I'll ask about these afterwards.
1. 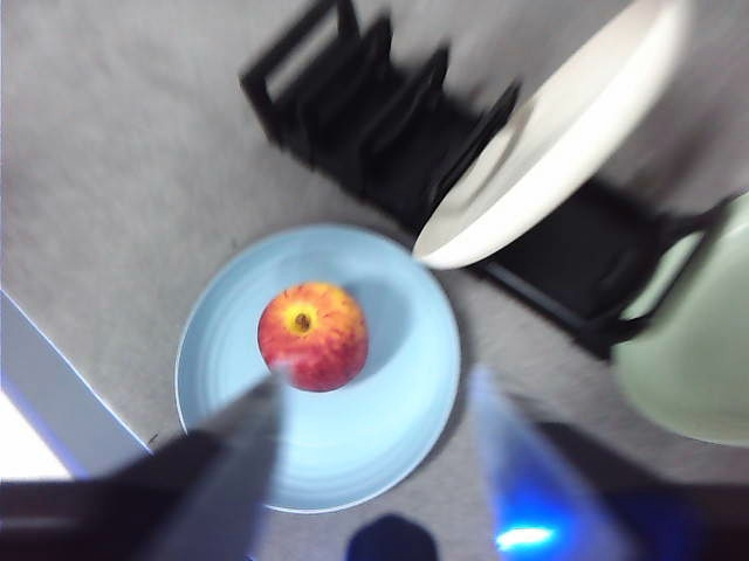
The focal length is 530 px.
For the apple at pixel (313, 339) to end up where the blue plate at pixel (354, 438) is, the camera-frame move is 2.4 cm right, 7.4 cm down and 4.3 cm forward.
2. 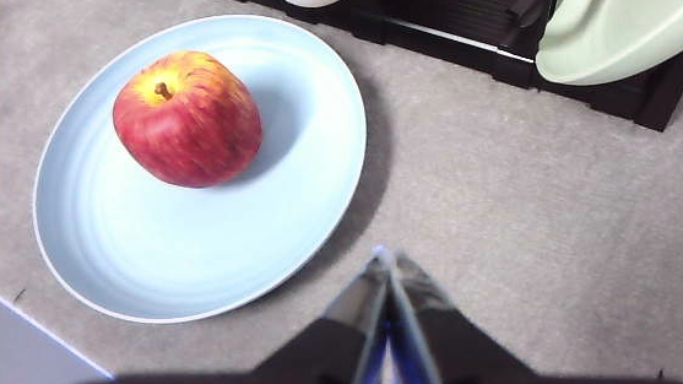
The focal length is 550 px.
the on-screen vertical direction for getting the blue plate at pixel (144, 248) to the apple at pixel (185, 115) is up
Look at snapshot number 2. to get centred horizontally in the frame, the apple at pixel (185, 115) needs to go right.
